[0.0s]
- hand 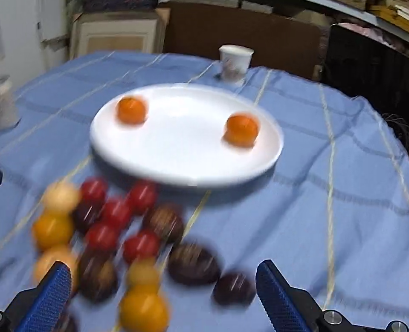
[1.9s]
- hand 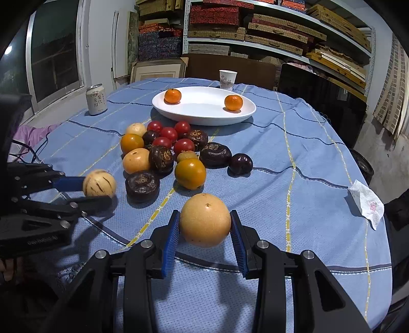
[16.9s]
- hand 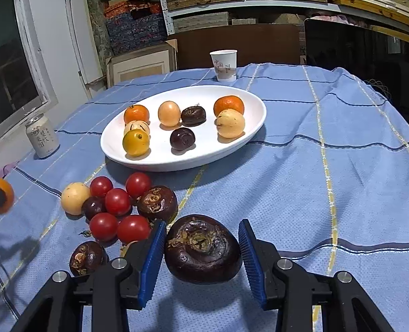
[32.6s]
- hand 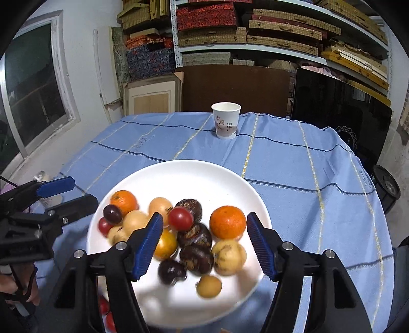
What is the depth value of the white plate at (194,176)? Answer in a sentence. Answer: The white plate at (194,176) sits about 11 inches away.
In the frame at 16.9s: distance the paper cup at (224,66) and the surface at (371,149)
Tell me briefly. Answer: Best guess: 16 inches.
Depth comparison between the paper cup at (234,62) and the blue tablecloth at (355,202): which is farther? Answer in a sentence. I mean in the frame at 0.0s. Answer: The paper cup, it's more distant.
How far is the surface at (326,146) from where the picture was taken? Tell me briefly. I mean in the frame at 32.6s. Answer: About 14 inches.
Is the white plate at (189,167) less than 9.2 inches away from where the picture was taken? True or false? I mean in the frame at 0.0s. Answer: false
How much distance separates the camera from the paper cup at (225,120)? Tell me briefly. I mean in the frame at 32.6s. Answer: 14 inches or so.
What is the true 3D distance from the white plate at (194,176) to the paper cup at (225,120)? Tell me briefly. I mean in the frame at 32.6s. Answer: Looks like 7 inches.
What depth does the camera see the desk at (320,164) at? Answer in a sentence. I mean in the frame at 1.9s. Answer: It's roughly 10 inches from the lens.
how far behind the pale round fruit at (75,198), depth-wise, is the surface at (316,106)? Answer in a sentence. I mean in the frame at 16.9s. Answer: My estimate is 4 inches.
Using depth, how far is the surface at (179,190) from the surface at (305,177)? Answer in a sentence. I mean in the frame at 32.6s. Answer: The distance is about 10 inches.
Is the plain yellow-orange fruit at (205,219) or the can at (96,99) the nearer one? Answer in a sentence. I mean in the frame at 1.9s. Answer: Pretty sure it's the plain yellow-orange fruit.
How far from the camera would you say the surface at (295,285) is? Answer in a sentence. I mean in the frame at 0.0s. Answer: Its depth is about 8 inches.
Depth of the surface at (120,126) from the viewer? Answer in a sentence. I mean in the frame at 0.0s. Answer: I'd say 15 inches.
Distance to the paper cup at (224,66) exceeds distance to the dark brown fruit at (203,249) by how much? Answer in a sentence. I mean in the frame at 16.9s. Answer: It's 16 inches farther away.
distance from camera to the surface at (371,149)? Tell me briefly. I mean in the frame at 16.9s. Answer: 9 inches, roughly.
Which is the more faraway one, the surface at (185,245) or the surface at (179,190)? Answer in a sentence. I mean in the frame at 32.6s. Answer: The surface at (179,190), it's more distant.
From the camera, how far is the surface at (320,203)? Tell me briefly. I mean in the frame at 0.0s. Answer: Around 12 inches.
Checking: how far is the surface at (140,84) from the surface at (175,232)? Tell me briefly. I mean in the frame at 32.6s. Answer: Straight line: 58 inches.
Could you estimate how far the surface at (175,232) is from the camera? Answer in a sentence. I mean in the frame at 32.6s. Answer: The camera is 7 inches from the surface at (175,232).
